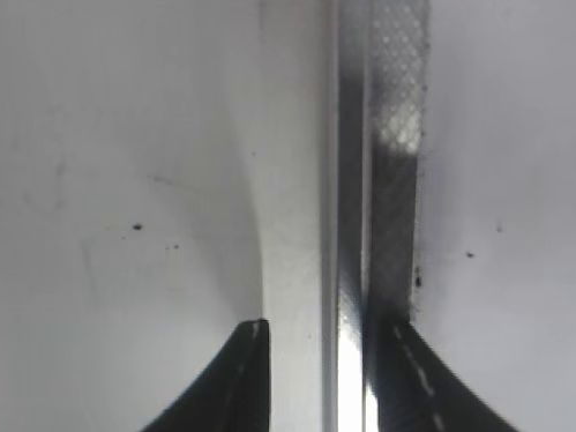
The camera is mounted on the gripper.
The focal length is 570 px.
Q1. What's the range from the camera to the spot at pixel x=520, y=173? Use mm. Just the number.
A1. 109

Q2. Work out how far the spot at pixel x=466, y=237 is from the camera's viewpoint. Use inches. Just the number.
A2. 4.5

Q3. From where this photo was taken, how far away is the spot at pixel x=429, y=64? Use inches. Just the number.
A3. 4.0

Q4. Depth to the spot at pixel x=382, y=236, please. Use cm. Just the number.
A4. 11.1

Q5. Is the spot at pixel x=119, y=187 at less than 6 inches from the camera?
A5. Yes.

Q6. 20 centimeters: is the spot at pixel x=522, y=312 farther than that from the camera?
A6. No.

